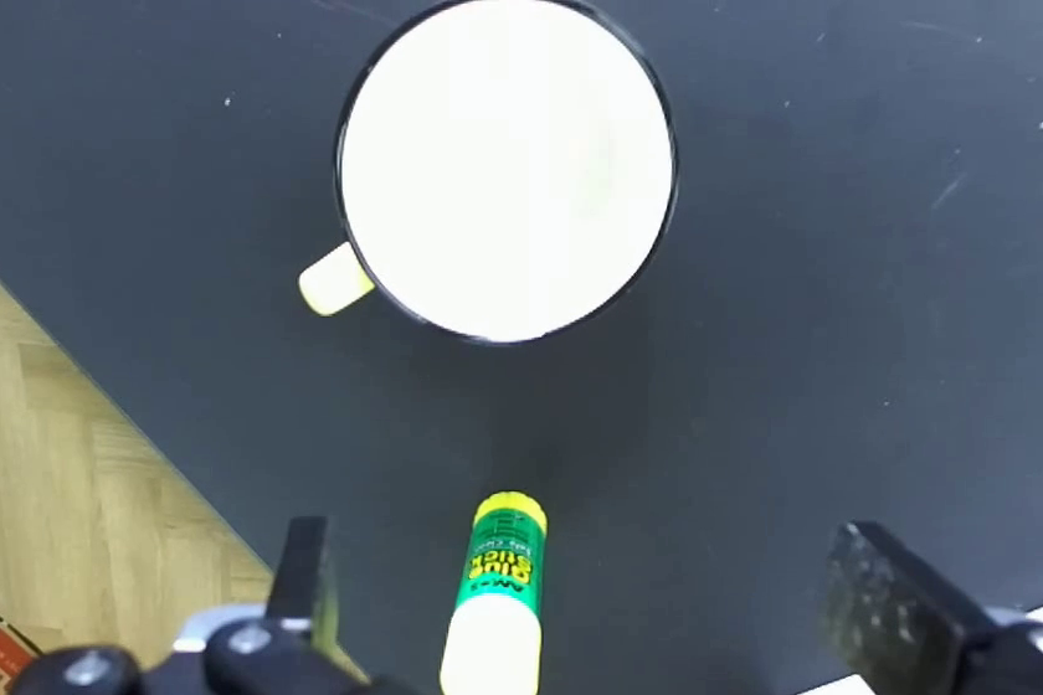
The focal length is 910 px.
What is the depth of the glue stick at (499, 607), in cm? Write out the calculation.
True size ≈ 2.9 cm
Endpoints: (454, 604), (541, 610)
Size in pixels = sqrt((541 - 454)^2 + (610 - 604)^2) = 87 px
Depth = focal length * true size / size in pixels = 910 * 2.9 / 87 = 30.3 cm
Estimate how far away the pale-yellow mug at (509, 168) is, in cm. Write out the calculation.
True size ≈ 9.4 cm
Endpoints: (337, 139), (675, 196)
Size in pixels = sqrt((675 - 337)^2 + (196 - 139)^2) = 343 px
Depth = focal length * true size / size in pixels = 910 * 9.4 / 343 = 24.9 cm
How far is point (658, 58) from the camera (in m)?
0.311
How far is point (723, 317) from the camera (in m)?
0.339
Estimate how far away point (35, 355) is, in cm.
120.3
